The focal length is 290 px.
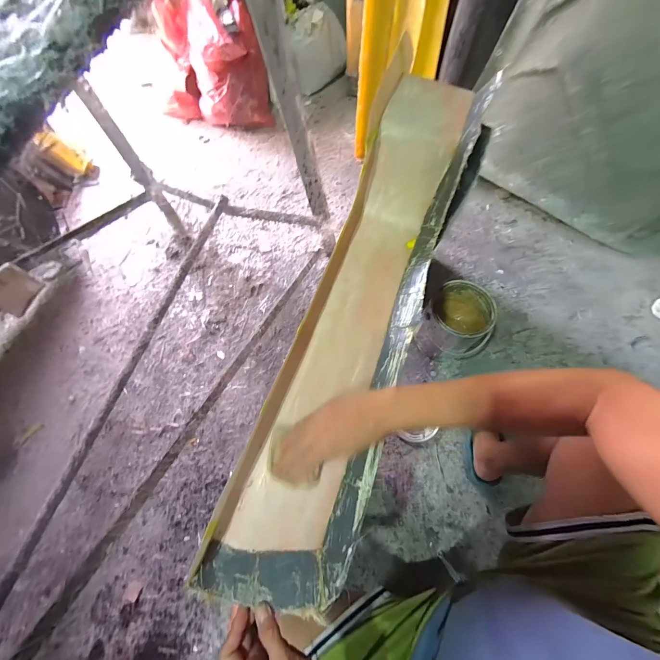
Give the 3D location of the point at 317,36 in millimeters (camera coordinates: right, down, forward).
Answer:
(-54, -1237, 1234)

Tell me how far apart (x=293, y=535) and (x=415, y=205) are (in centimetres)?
55.5

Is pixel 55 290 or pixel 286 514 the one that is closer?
pixel 286 514

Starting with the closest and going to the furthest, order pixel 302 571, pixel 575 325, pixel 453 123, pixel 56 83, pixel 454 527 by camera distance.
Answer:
pixel 56 83 < pixel 302 571 < pixel 453 123 < pixel 454 527 < pixel 575 325

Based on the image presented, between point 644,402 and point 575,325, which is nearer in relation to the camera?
point 644,402

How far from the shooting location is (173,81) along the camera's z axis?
4.448 feet

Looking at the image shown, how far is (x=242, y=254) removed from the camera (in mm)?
1091

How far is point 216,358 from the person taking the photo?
0.94m

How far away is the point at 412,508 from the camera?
2.501 ft

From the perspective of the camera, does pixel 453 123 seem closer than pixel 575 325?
Yes

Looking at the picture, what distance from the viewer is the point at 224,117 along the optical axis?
4.148ft

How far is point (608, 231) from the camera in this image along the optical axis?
942 mm

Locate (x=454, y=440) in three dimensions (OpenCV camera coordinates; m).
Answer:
(0.342, 0.304, 0.802)

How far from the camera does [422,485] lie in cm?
78.2

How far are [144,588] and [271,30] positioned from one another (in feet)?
4.06

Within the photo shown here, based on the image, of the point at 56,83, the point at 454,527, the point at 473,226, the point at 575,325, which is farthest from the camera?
the point at 473,226

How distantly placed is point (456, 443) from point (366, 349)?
0.52 m

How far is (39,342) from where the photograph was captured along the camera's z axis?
1.01 metres

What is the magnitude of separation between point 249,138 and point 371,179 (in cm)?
106.6

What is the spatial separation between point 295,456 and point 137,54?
6.140ft

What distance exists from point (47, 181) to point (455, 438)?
1.81 meters

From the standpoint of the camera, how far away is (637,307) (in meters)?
0.92

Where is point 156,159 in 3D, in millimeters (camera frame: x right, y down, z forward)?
(-757, -745, 1278)
